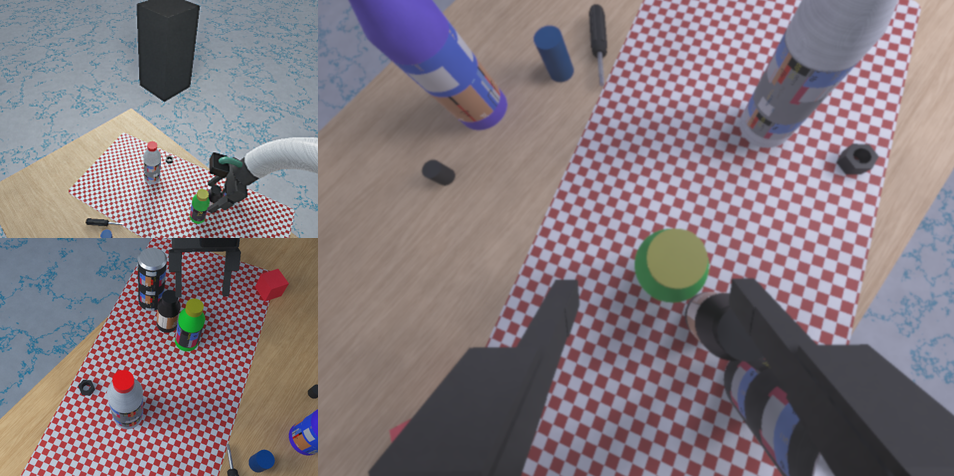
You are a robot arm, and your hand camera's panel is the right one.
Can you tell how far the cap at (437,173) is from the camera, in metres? 0.261 m
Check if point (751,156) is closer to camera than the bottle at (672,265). nope
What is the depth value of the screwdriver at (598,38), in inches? 11.2 in
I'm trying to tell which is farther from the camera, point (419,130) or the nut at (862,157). point (419,130)
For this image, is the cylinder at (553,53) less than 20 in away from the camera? yep
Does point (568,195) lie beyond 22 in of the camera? nope
